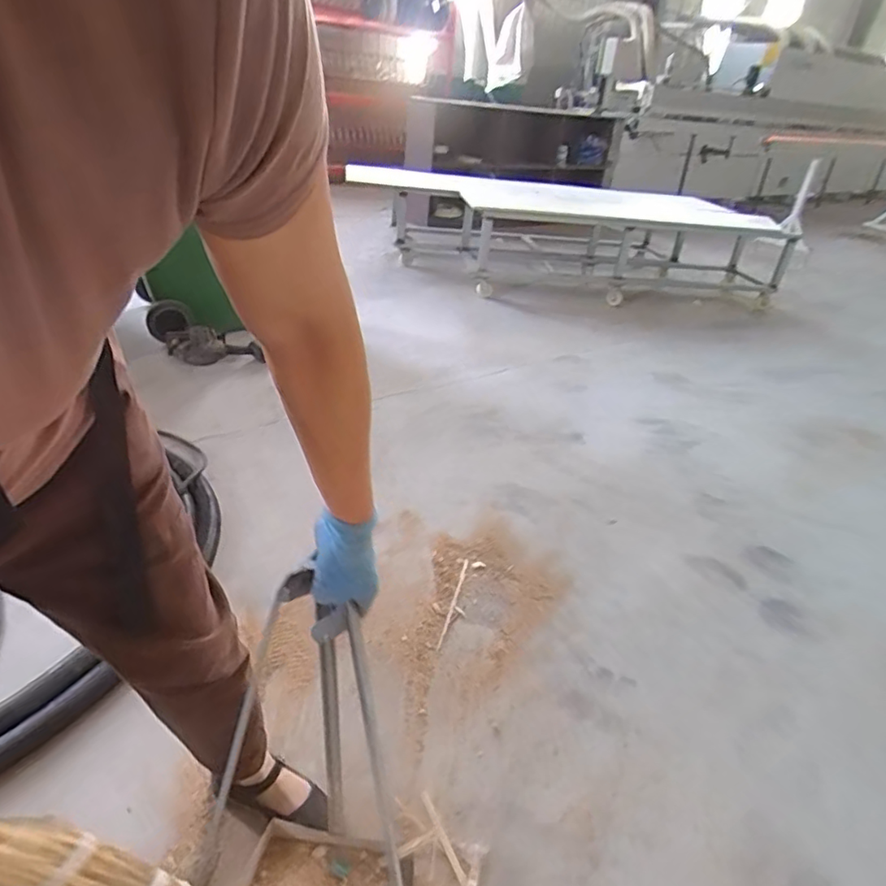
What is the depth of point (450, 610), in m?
1.333
